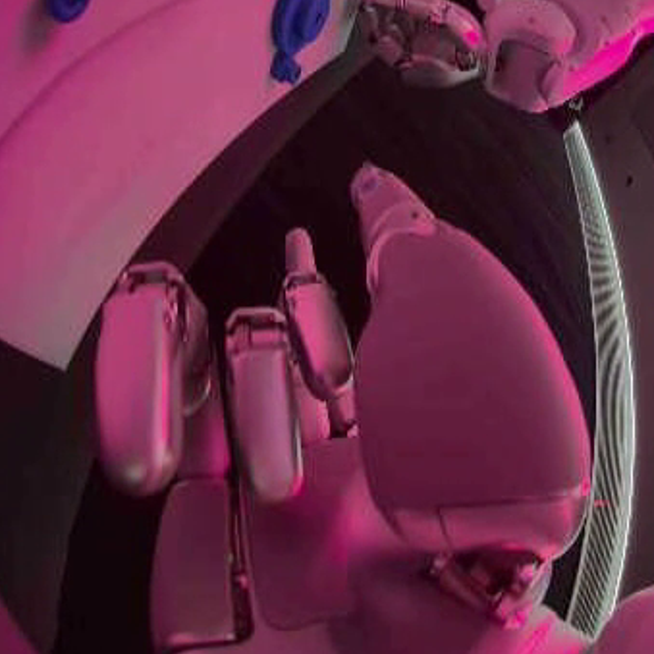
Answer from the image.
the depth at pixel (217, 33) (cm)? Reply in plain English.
The range from the camera to pixel (217, 33) is 10.1 centimeters.
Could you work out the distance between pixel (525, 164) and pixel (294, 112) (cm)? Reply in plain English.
The distance separating pixel (525, 164) and pixel (294, 112) is roughly 143.1 centimeters.
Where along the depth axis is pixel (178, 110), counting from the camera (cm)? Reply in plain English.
Seen from the camera, pixel (178, 110) lies at a depth of 11.6 centimeters.
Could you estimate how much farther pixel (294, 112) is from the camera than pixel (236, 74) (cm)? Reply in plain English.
The depth gap between pixel (236, 74) and the farther pixel (294, 112) is 14.1 centimeters.
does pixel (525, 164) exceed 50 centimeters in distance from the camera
yes
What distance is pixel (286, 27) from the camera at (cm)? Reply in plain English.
Relative to the camera, pixel (286, 27) sits at a depth of 13.1 centimeters.
